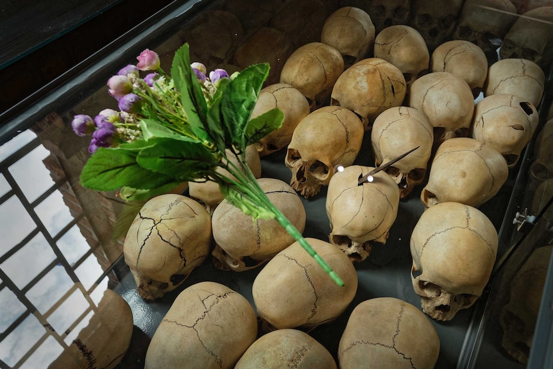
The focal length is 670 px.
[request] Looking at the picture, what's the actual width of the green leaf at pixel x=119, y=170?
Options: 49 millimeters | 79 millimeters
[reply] 49 millimeters
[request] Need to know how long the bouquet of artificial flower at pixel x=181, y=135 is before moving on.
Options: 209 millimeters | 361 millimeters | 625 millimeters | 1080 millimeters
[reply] 361 millimeters
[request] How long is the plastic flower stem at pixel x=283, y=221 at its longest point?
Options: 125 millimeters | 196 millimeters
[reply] 196 millimeters
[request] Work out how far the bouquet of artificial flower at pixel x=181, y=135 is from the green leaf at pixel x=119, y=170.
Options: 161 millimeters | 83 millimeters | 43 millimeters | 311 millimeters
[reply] 83 millimeters
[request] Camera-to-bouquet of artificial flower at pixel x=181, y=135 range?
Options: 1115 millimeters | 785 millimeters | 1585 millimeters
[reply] 785 millimeters
